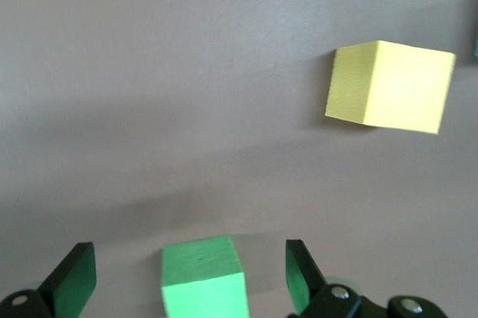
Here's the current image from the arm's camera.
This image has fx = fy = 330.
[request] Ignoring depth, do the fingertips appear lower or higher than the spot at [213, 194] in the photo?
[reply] lower
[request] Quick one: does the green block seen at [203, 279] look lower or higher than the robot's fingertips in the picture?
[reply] lower
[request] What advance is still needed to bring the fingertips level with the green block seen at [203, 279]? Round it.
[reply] 7 cm
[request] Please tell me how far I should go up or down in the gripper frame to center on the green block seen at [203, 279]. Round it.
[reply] 6 cm down
